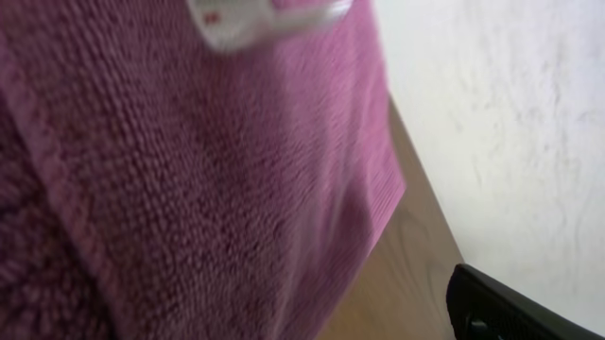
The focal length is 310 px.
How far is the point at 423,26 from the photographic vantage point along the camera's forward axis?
11.30 inches

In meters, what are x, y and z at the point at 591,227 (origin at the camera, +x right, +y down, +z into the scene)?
(0.388, 0.077, 0.412)

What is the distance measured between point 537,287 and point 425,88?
0.484 meters

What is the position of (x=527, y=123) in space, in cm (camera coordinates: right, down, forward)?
(24.2, -5.2, 33.0)

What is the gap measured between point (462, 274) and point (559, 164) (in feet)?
1.218

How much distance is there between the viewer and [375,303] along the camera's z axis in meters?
0.270

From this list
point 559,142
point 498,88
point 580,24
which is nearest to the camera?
point 580,24

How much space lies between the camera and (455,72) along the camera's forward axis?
31.1 centimetres

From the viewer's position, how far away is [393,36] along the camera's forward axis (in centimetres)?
29.8

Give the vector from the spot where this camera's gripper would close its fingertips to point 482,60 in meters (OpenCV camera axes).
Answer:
(0.174, -0.140, 0.200)

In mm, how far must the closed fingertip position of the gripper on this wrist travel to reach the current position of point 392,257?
234

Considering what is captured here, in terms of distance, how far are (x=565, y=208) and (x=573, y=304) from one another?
0.295 meters

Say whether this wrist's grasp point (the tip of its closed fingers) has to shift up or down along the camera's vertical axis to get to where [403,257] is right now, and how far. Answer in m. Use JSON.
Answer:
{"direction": "down", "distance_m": 0.059}

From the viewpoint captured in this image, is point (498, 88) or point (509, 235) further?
point (509, 235)

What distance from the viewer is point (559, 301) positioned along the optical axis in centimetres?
57.0

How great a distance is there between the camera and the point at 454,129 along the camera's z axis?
14.27 inches

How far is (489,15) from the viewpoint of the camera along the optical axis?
26.6 cm

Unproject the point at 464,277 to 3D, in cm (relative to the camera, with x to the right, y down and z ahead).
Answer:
(4.5, 3.0, 8.6)

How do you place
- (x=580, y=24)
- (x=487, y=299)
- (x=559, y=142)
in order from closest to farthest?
1. (x=487, y=299)
2. (x=580, y=24)
3. (x=559, y=142)

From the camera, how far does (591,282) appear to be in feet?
1.634

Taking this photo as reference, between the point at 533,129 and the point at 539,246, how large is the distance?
9.51 inches

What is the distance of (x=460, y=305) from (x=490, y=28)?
27.7 cm

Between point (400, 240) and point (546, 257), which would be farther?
point (546, 257)

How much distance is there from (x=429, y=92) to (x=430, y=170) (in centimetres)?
12.5

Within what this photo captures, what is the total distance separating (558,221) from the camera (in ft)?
1.384

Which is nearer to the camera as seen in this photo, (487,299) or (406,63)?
(487,299)

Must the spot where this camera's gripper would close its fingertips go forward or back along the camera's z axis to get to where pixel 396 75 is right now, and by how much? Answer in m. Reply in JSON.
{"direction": "forward", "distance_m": 0.231}
